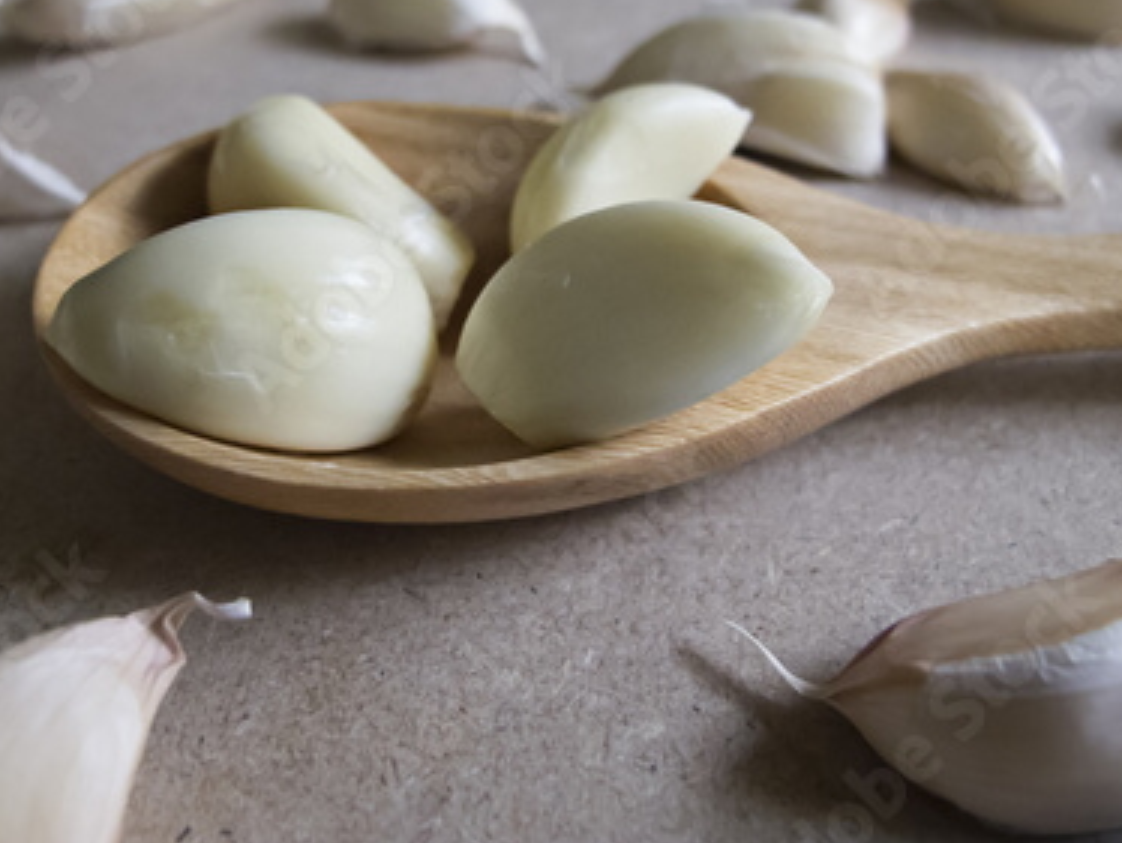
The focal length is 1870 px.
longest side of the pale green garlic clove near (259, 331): 3 cm
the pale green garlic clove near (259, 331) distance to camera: 13 cm
